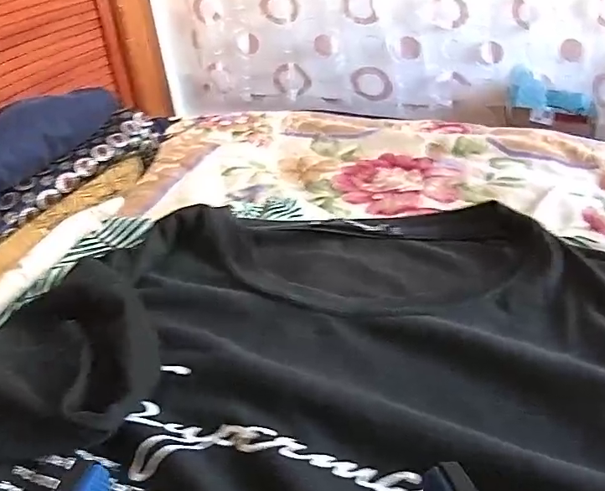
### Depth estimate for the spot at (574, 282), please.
10.5 inches

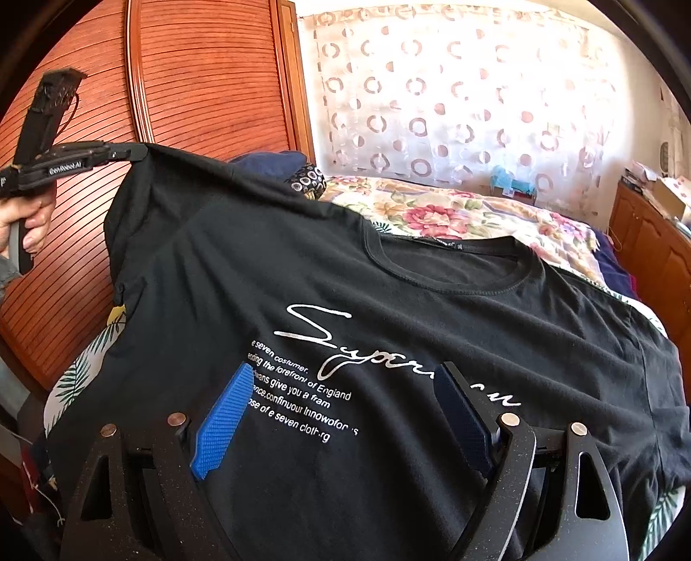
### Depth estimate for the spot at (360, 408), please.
6.3 inches

